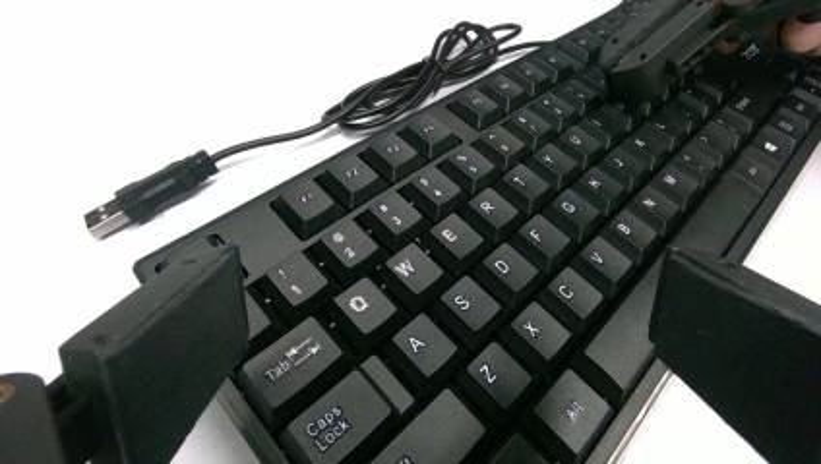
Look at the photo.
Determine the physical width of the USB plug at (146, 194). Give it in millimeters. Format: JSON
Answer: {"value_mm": 12}
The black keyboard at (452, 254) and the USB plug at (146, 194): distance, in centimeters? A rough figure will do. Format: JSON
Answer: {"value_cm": 11}
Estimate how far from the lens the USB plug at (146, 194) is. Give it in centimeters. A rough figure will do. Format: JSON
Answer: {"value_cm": 15}
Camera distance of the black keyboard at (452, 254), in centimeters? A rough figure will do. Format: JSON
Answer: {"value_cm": 13}
